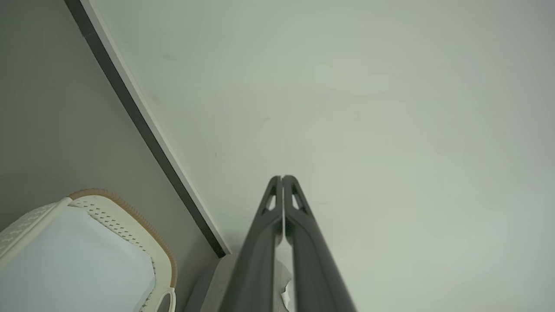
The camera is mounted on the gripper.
[request] Estimate the camera's range to the surface at x=131, y=26. I need it in cm.
[reply] The surface at x=131, y=26 sits about 48.6 cm away.
[request] what is distance of the surface at x=498, y=103 to the camera
I need it in cm.
[reply] Close to 49.5 cm.
[request] In this picture, how far from the camera is the surface at x=54, y=139? I need it in cm.
[reply] Roughly 41.3 cm.
[request] Quick check: how far is the surface at x=131, y=26 from the surface at x=78, y=264? I need it in cm.
[reply] Somewhere around 52.7 cm.
[request] Find the distance between the surface at x=78, y=264 and the camera. I need it in cm.
[reply] The depth is 35.8 cm.
[request] What's the distance to the surface at x=373, y=140 from the camera position? I need it in cm.
[reply] 58.2 cm from the camera.
